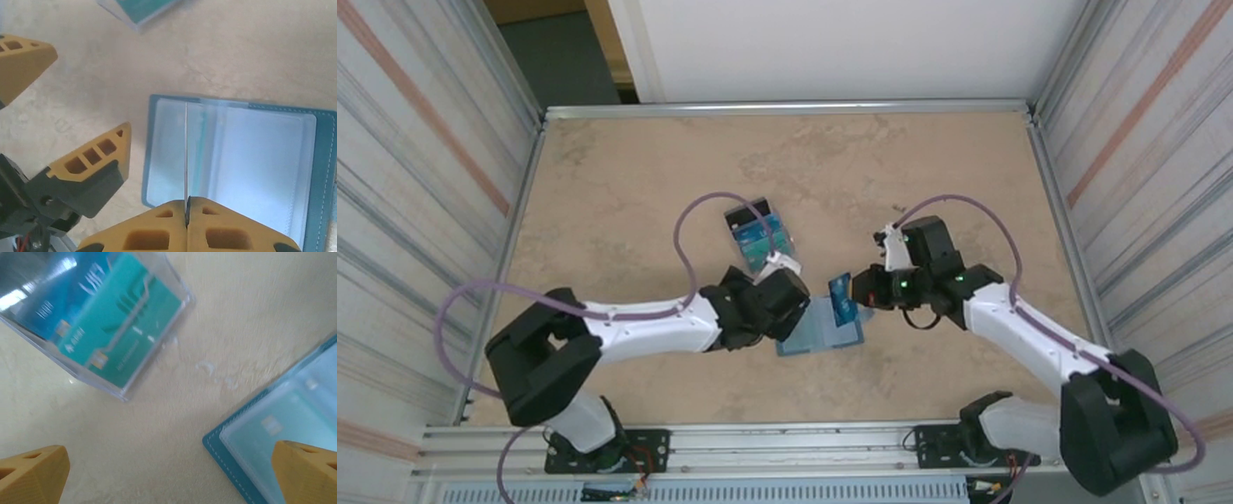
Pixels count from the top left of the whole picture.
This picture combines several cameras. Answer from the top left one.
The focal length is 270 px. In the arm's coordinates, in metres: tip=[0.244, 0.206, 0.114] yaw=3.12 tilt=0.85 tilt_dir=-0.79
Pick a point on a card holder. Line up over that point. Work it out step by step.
Card holder: pixel (259, 170)
Where the gripper would land: (289, 178)
Gap right in the image ≈ -0.020 m
Gap up in the image ≈ 0.003 m
Image right, in the arm's axes = (cos(yaw), sin(yaw)) = (cos(3.12), sin(3.12)) = (-1.000, 0.022)
Image up, in the arm's axes = (-sin(yaw), cos(yaw)) = (-0.022, -1.000)
Move = gap right × image right + gap up × image up = -0.020 × (-1.000, 0.022) + 0.003 × (-0.022, -1.000) = (0.020, -0.003) m
Target = tip + move = (0.244, 0.206) + (0.020, -0.003) = (0.264, 0.203) m
Length of the move = √(0.020² + (-0.003)²) = 0.02022 m
Lined up already (within 0.02 m)? 0.02022 ≥ 0.02, so no
